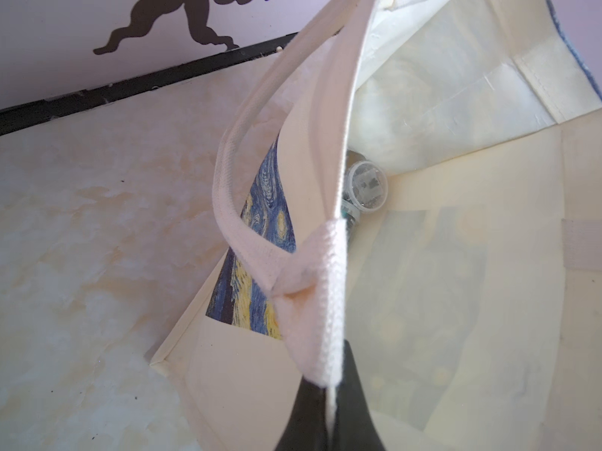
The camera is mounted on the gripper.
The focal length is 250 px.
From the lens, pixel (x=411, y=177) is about 36.1 centimetres away.
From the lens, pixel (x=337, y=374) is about 7.1 centimetres away.
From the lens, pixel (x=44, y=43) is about 28.8 centimetres away.
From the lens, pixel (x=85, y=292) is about 28.3 centimetres away.
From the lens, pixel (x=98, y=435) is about 26.1 centimetres away.
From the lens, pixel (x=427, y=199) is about 33.2 centimetres away.
